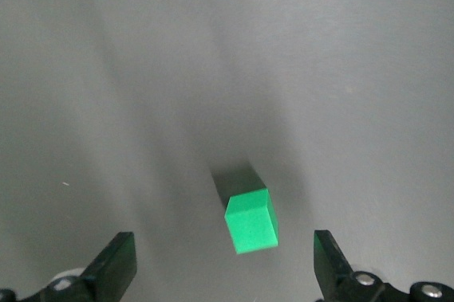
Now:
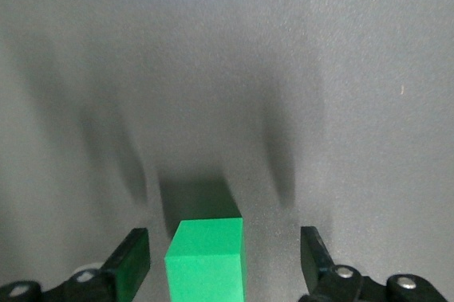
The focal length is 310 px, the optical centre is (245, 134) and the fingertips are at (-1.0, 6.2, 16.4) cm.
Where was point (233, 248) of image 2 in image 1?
[263, 204]
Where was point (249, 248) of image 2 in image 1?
[276, 206]
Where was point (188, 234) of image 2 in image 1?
[235, 202]
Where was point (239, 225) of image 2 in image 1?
[266, 192]
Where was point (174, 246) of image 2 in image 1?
[228, 210]
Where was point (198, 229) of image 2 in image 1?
[241, 199]
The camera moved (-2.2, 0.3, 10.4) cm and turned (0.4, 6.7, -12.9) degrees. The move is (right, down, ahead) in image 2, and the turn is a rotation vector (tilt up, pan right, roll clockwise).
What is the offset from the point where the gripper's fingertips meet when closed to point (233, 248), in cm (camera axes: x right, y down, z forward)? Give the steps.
Match in image 1: (263, 204)
Lens distortion: small
Corrected for the turn = (263, 204) rotated by (-0.4, -6.7, 12.9) degrees = (211, 205)
Parallax in y = 205 − 248 = -43 px
Pixels from centre = 205 − 134 = 71 px
Depth = (focal length × move down − pixels from centre × move ahead) / parallax = (310 × 0.3 − 71 × 10.4) / (-43) = (93 − 738.4) / (-43) = -645.4 / (-43) = 15.0 cm
Right of the camera = (x − centre x) × depth / focal length = (233 − 245) × 15.0 / 310 = -0.6 cm
Down from the camera = (y − centre y) × depth / focal length = (248 − 134) × 15.0 / 310 = 5.5 cm
From the fingertips = (right, down, depth) − fingertips = (-0.6, 5.5, 15.0) − (-1.0, 6.2, 16.4) = (0.4, -0.7, -1.4) cm
Between the fingers? yes
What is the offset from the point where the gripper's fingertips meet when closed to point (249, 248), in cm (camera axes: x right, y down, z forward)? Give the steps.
Match in image 1: (276, 206)
Lens distortion: small
Corrected for the turn = (276, 206) rotated by (-0.4, -6.7, 12.9) degrees = (223, 209)
Parallax in y = 209 − 248 = -39 px
Pixels from centre = 209 − 134 = 75 px
Depth = (focal length × move down − pixels from centre × move ahead) / parallax = (310 × 0.3 − 75 × 10.4) / (-39) = (93 − 780) / (-39) = -687 / (-39) = 17.6 cm
Right of the camera = (x − centre x) × depth / focal length = (249 − 245) × 17.6 / 310 = 0.2 cm
Down from the camera = (y − centre y) × depth / focal length = (248 − 134) × 17.6 / 310 = 6.5 cm
From the fingertips = (right, down, depth) − fingertips = (0.2, 6.5, 17.6) − (-1.0, 6.2, 16.4) = (1.2, 0.3, 1.2) cm
Between the fingers? maybe
